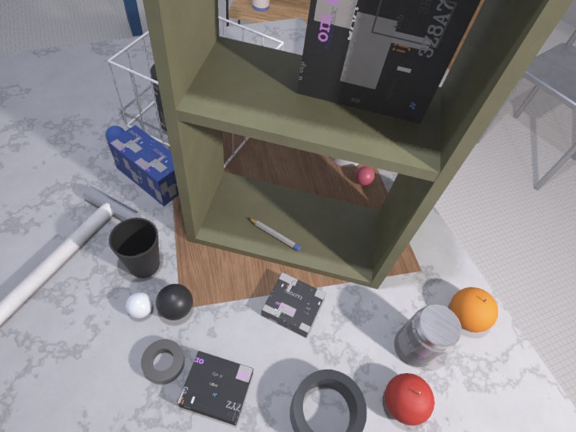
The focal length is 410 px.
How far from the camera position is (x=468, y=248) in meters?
1.808

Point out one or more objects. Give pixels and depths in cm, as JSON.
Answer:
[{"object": "hammer", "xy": [66, 248], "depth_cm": 68.1}, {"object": "ball", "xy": [139, 304], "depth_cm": 62.5}, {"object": "box", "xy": [216, 388], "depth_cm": 58.0}]

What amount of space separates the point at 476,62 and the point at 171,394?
1.918ft

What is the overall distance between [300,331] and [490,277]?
54.08 inches

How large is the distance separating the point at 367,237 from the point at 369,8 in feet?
1.425

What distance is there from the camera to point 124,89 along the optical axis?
94.8 cm

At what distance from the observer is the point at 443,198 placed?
6.426 feet

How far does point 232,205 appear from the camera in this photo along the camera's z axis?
0.775 m

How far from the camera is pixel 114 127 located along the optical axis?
0.824 m

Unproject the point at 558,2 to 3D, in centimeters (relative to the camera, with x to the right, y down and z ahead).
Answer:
(20.3, -16.0, 30.8)

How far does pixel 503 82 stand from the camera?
367mm

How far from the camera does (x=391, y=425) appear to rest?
60.2 cm

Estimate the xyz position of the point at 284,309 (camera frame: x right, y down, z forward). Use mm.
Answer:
(-5, 150, 659)

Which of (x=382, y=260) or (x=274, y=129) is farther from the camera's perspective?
(x=382, y=260)

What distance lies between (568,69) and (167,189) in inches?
77.51

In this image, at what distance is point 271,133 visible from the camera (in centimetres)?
48.2

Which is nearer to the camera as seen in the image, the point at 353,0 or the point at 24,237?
the point at 353,0

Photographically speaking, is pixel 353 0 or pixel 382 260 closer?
pixel 353 0
